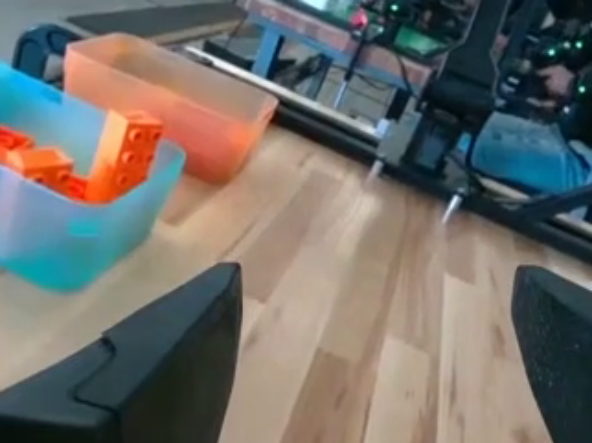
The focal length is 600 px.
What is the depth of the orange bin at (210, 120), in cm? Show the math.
Actual span ≈ 18.6 cm
Edges: (66, 52), (255, 146)
Span in pixels = √((255 − 66)² + (146 − 52)²) = 211 px
Distance from the camera = focal length × actual span / span in pixels = 600 × 18.6 / 211 = 52.9 cm
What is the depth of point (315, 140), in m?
0.78
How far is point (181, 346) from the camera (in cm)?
7.3
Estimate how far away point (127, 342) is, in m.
0.07
